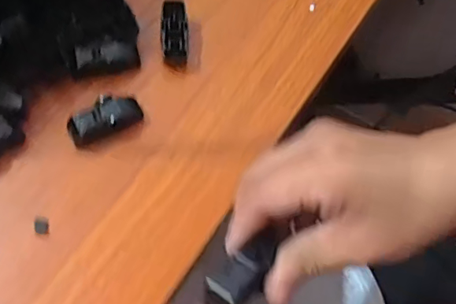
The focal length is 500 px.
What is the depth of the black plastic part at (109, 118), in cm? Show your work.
Edges: (68, 133), (137, 101)
Real span ~ 4.7 cm
Apparent span = sqrt((137 - 68)**2 + (133 - 101)**2) = 76 px
Depth = focal length * real span / apparent span = 500 * 4.7 / 76 = 30.9 cm
